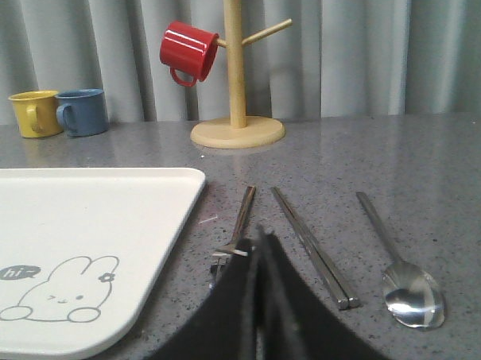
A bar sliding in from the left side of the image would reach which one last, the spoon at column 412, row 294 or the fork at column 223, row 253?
the spoon
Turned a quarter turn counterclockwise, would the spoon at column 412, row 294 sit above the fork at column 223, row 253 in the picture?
yes
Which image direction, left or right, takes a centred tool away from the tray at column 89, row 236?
right
